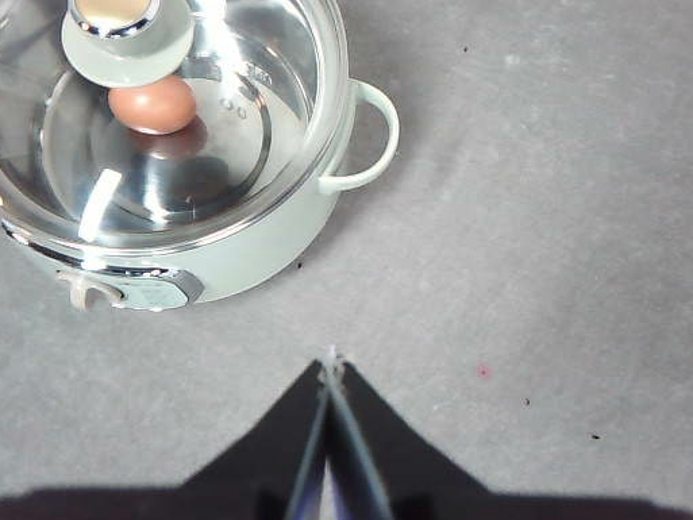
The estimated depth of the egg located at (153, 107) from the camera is 397 mm.
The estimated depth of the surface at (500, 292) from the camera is 467 mm.
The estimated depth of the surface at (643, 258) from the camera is 480 mm.
